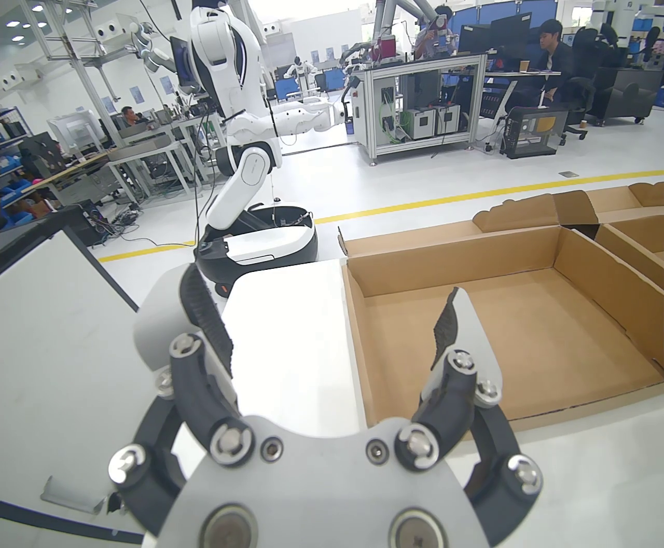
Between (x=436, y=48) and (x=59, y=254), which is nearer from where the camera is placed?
(x=59, y=254)

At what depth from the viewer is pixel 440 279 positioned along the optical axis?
37.1 centimetres

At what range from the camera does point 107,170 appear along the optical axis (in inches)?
122.29

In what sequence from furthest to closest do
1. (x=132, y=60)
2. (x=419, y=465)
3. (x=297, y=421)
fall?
1. (x=132, y=60)
2. (x=297, y=421)
3. (x=419, y=465)

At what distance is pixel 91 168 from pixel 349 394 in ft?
13.809

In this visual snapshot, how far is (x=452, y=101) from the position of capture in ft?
9.228

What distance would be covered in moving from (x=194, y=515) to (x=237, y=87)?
1197 millimetres

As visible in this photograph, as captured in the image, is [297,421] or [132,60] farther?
[132,60]

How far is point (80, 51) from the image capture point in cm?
302.1

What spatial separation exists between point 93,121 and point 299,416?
4.646 meters

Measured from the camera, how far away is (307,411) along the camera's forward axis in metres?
0.278

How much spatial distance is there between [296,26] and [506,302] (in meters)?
5.706

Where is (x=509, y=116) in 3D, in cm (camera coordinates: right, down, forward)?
(183.5, -159.5, 232.4)

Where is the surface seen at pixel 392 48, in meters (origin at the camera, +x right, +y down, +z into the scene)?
(0.700, -2.332, 2.395)

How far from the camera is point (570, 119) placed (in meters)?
2.451

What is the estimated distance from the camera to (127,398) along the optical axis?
435 millimetres

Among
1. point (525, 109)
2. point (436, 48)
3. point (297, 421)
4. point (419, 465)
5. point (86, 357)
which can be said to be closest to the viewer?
point (419, 465)

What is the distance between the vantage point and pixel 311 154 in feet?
11.490

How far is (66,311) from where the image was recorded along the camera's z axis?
14.21 inches

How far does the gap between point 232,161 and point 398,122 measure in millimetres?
2368

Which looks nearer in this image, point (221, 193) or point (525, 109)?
point (221, 193)

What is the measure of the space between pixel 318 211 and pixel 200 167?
2.251m

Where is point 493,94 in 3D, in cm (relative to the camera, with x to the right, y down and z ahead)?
(180.7, -195.9, 250.0)
